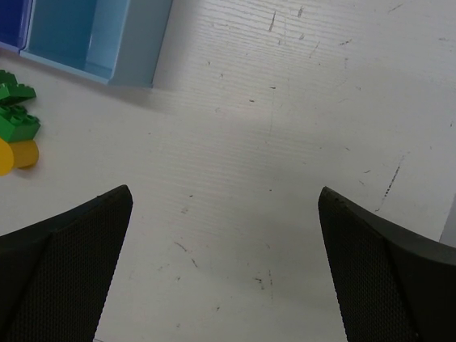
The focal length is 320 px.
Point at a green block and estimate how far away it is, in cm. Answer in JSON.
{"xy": [11, 123], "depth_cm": 29.6}
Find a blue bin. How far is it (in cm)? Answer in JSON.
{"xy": [101, 11], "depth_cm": 29.1}
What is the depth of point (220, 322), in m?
0.332
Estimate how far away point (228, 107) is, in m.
0.291
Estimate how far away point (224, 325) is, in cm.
33.1
